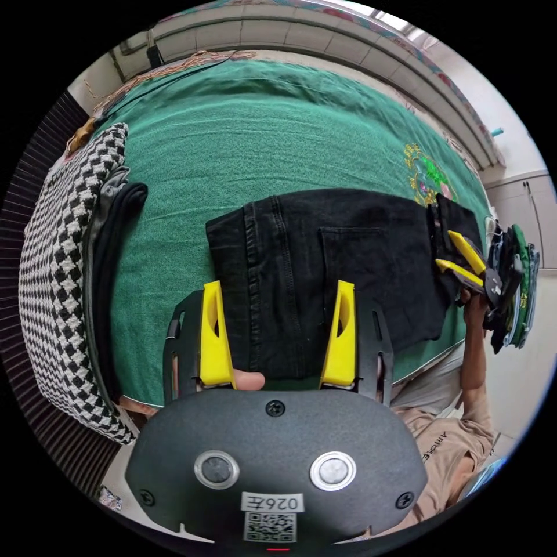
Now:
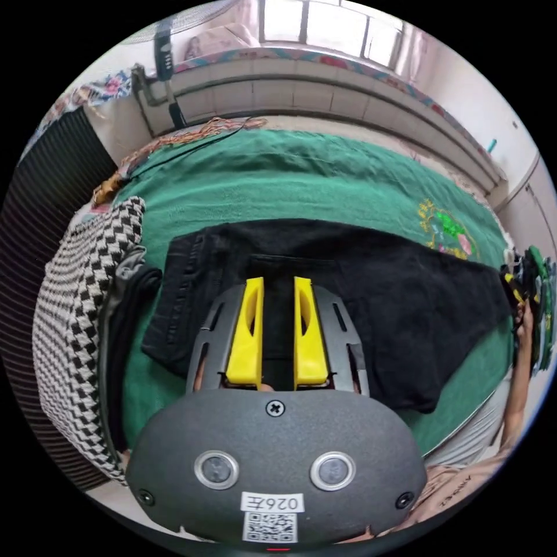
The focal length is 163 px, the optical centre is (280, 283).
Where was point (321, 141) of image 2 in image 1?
[313, 73]
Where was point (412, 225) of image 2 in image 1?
[396, 159]
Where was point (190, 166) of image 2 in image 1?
[172, 93]
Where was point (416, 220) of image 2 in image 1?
[401, 156]
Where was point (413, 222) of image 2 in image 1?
[397, 156]
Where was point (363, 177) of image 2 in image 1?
[353, 109]
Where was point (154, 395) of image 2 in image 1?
[143, 315]
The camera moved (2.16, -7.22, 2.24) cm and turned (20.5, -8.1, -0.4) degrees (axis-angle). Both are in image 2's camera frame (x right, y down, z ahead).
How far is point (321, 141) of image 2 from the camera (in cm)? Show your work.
Match in image 1: (313, 73)
Lens distortion: too large to triangulate
Depth by eye ≈ 42.4 cm
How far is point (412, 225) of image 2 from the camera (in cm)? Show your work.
Match in image 1: (396, 159)
Lens distortion: too large to triangulate
Depth by eye ≈ 34.3 cm
